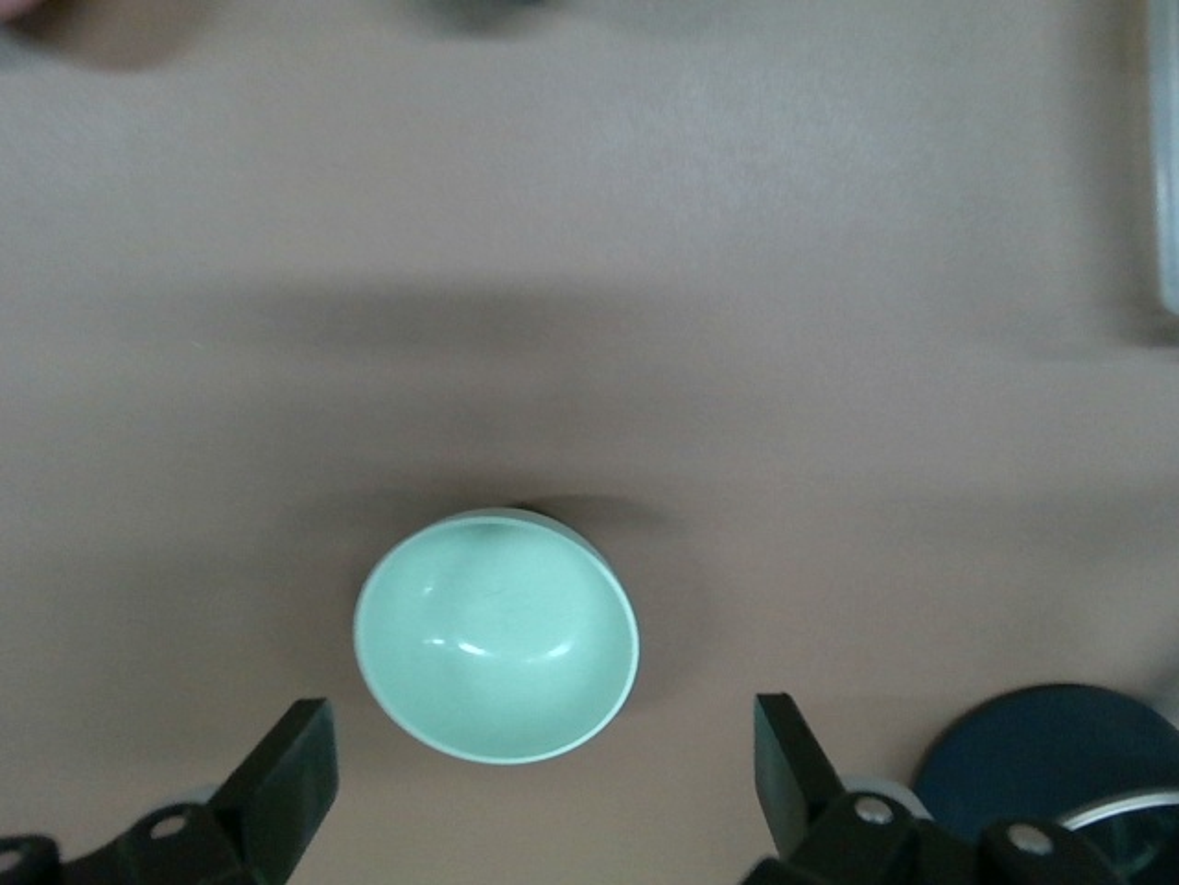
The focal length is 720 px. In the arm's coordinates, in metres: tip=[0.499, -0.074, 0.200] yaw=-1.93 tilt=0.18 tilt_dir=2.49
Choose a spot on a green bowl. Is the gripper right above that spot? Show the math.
Green bowl: at (498, 631)
Spot straight below the gripper: (589, 448)
Offset right in the picture ≈ -0.050 m
Offset up in the picture ≈ -0.102 m
Picture right, in the arm's axes = (cos(yaw), sin(yaw)) = (cos(-1.93), sin(-1.93)) = (-0.352, -0.936)
Picture up, in the arm's axes = (-sin(yaw), cos(yaw)) = (0.936, -0.352)
Move = offset right · picture right + offset up · picture up = -0.050 · (-0.352, -0.936) + (-0.102) · (0.936, -0.352) = (-0.078, 0.083) m
Target = tip + move = (0.499, -0.074) + (-0.078, 0.083) = (0.421, 0.009) m
Distance to move = √((-0.078)² + 0.083²) = 0.114 m
Lined up (within 0.02 m)? 0.114 ≥ 0.02, so no
